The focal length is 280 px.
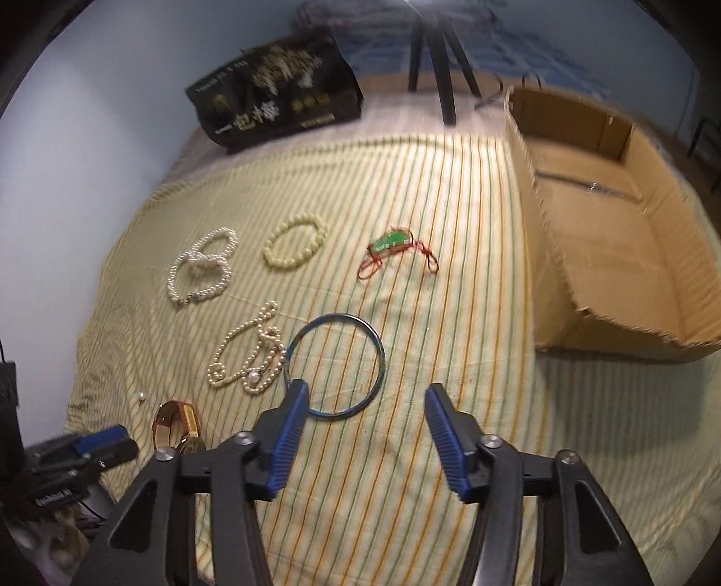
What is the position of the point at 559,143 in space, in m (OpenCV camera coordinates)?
(0.220, -0.191, 0.209)

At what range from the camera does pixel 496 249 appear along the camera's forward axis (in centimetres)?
18.5

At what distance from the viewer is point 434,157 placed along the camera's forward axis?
0.783ft

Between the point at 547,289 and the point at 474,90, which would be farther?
the point at 474,90

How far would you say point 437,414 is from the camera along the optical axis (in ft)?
0.31

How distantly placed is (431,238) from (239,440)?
18.5 cm

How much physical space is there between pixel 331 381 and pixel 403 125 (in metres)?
0.30

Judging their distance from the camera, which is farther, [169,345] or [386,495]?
[169,345]

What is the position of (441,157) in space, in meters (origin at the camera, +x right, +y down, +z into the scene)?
(0.078, -0.154, 0.236)

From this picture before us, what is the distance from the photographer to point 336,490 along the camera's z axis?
14.9cm

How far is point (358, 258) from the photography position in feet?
0.69

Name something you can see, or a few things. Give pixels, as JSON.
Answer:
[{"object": "blue bangle", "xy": [336, 365]}, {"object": "cardboard box", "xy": [622, 253]}, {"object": "pearl strands", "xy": [203, 266]}]

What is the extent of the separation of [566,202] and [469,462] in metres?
0.23

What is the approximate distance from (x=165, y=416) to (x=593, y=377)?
342 mm

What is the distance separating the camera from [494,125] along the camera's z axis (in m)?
0.25

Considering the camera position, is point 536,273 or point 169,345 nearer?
point 536,273

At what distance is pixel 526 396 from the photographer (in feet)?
0.47

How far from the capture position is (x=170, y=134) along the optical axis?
40.4cm
